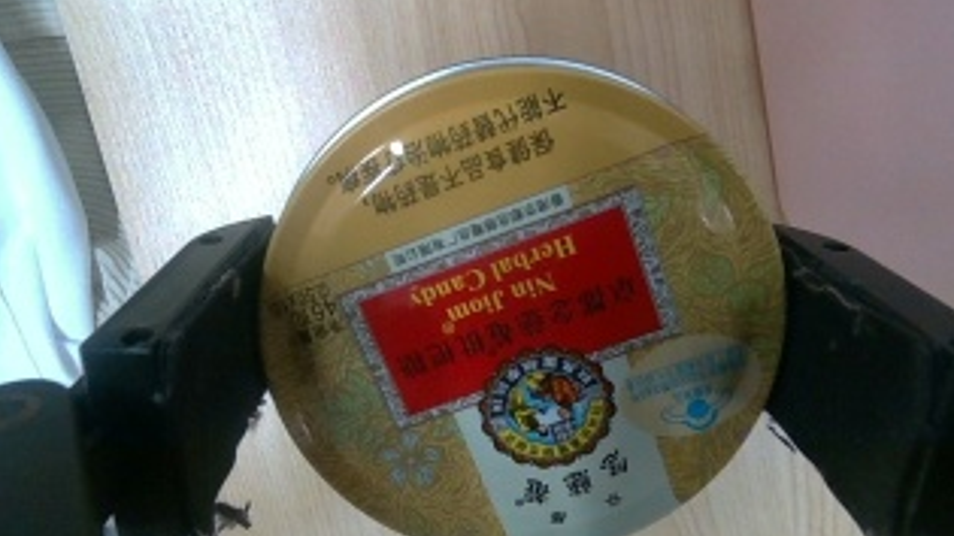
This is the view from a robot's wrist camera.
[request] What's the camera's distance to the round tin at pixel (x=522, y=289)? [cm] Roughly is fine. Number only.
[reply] 8
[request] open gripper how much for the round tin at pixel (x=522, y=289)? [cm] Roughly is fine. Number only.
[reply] 6
